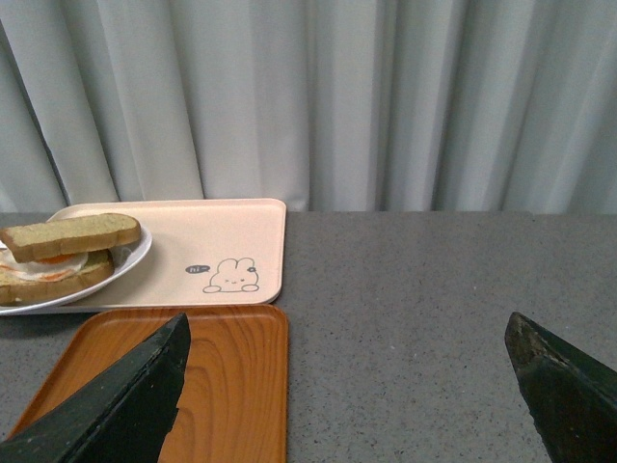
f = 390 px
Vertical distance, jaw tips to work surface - 0.231 m
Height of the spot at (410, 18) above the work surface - 0.283 m
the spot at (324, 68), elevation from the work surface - 0.220 m
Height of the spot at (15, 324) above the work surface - 0.000 m
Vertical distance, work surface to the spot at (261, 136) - 0.127 m
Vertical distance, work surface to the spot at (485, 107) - 0.164 m
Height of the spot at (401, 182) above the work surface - 0.039 m
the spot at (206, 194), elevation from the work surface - 0.023 m
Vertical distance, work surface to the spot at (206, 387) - 0.000 m
